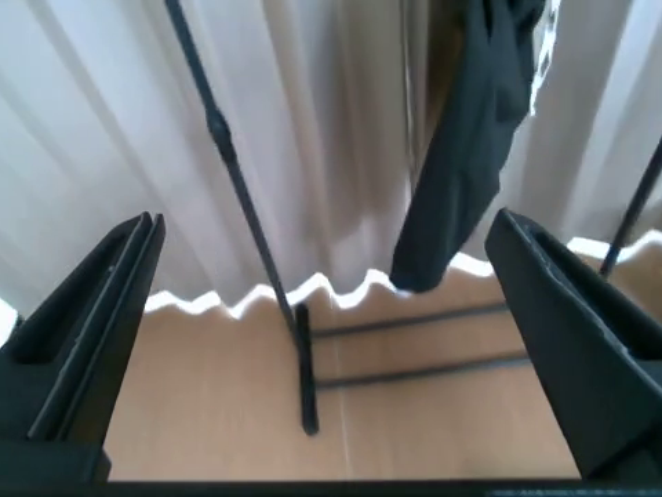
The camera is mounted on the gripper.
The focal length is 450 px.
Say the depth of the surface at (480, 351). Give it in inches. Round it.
Close to 52 in.
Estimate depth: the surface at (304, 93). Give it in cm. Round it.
The camera is 97 cm from the surface at (304, 93).
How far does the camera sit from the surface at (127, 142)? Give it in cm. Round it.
Around 103 cm.
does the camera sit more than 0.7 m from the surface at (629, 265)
yes
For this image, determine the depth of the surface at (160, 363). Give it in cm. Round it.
Close to 144 cm.
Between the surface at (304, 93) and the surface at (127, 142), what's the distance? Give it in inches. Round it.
~17 in
